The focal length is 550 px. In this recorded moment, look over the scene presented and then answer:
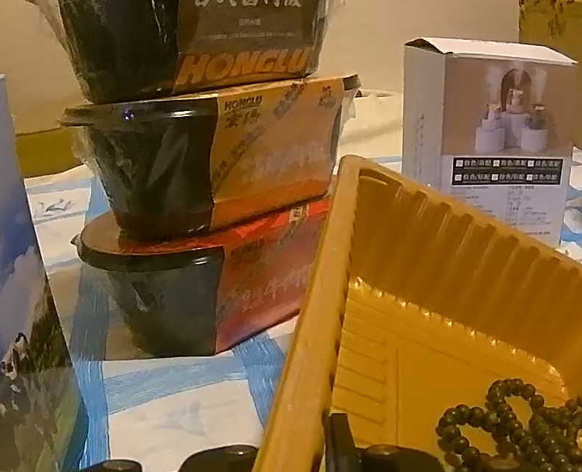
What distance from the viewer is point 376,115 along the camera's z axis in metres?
1.059

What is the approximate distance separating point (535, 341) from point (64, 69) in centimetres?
106.6

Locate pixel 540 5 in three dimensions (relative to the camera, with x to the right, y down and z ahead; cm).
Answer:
(47.1, -45.6, 92.4)

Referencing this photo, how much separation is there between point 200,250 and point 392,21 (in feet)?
3.517

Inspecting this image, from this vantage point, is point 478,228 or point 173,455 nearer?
point 173,455

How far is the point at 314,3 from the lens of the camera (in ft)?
1.098

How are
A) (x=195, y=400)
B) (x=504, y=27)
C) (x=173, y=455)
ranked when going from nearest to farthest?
(x=173, y=455)
(x=195, y=400)
(x=504, y=27)

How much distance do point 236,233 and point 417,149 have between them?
9.58 inches

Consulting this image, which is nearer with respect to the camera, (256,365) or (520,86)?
(256,365)

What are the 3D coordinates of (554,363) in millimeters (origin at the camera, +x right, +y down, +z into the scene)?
(171, 80, 322)

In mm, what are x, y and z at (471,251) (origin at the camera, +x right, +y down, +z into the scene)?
(107, 8, 315)

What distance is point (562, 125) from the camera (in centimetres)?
44.7

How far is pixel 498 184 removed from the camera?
1.526 feet

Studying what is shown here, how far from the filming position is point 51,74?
1061mm

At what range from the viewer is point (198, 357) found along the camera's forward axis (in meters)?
0.346

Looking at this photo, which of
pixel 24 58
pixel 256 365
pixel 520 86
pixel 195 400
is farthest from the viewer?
pixel 24 58

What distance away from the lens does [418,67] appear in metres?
0.486

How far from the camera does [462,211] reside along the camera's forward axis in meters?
0.310

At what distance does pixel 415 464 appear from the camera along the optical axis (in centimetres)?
9.3

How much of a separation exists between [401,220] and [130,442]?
19.7cm

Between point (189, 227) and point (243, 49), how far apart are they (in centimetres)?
10.9

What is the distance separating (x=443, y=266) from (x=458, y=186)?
6.68 inches

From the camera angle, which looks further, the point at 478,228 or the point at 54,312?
the point at 478,228
